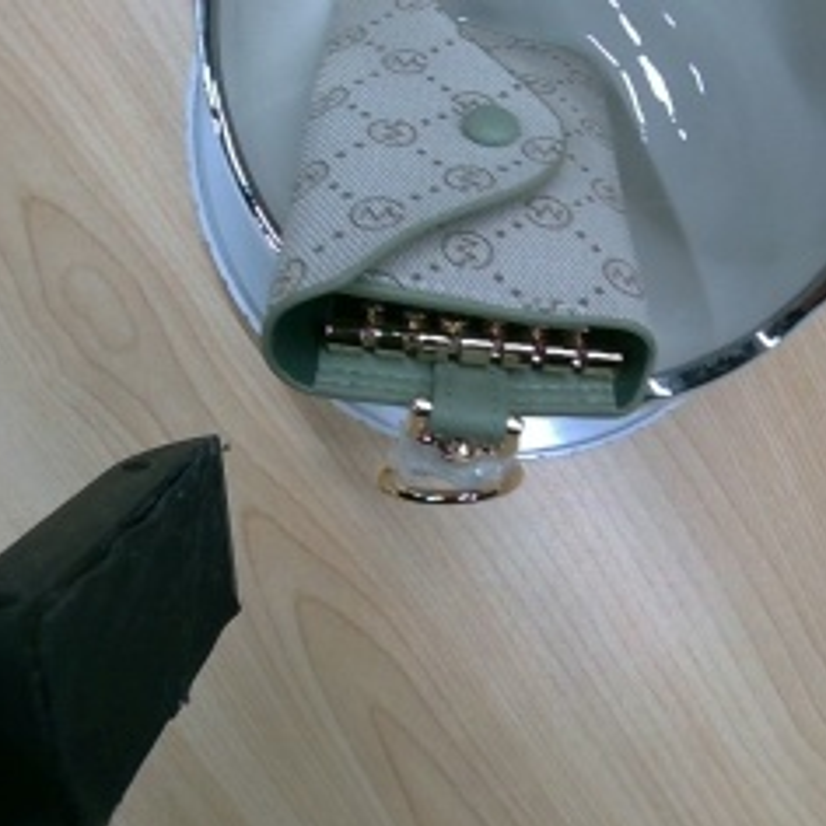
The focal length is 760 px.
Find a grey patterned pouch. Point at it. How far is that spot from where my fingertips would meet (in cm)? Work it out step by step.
Where the fingertips would meet: pixel (563, 463), depth ≈ 11.2 cm
Grey patterned pouch: pixel (460, 288), depth ≈ 11.8 cm
Ahead = object depth - fingertip depth = 11.8 - 11.2 = 0.6 cm
Right of the fingertips ≈ -1.5 cm
Down from the fingertips ≈ -2.7 cm
Distance = √(ahead² + right² + down²) = √(0.6² + (-1.5)² + (-2.7)²) = 3.1 cm
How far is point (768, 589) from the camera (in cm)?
24.4
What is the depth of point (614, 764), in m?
0.235
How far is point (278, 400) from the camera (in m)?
0.209
